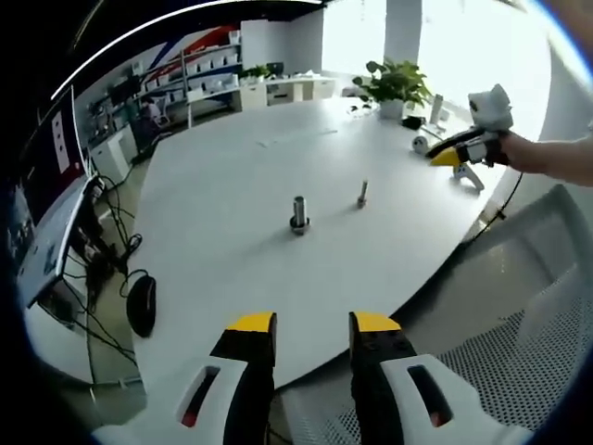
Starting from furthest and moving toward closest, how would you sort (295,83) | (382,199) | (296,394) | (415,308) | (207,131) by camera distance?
(295,83) → (207,131) → (382,199) → (415,308) → (296,394)

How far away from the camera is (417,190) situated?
1.449 feet

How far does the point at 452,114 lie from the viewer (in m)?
1.080

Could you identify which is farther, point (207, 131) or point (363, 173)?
point (207, 131)

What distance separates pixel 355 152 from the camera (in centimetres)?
56.5

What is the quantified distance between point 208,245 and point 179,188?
0.843 ft

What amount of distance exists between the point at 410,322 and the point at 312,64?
509.4cm

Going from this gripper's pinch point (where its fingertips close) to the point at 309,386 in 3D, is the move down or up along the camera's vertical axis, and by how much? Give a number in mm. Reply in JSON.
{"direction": "down", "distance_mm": 149}

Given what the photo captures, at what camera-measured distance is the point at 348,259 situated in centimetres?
31.1

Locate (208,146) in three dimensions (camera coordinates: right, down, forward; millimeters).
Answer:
(-381, -302, 631)

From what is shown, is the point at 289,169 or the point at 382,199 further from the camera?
the point at 289,169

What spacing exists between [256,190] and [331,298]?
0.959 feet

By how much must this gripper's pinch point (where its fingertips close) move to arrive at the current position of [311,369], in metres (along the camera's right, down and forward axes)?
(0.005, 0.128, 0.074)

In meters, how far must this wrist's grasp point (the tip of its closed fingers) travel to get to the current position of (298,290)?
0.157

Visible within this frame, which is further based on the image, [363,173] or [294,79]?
[294,79]

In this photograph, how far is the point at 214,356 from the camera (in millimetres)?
61

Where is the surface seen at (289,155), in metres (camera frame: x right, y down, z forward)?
(-0.058, -0.208, 0.547)

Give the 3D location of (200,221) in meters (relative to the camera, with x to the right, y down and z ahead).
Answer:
(-0.229, -0.012, 0.369)

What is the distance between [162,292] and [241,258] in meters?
0.163

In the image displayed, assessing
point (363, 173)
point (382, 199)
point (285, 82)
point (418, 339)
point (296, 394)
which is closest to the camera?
point (296, 394)

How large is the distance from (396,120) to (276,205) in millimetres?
888

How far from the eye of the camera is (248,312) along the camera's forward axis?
24.9 cm

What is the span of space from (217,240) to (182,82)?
552.0 cm

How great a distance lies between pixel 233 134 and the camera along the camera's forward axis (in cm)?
69.8

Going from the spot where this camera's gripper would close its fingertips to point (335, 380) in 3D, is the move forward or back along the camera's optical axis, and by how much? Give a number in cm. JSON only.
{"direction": "forward", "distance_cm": 6.7}

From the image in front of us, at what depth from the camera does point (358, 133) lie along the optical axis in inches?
26.84

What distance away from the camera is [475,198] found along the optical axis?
1.433 feet
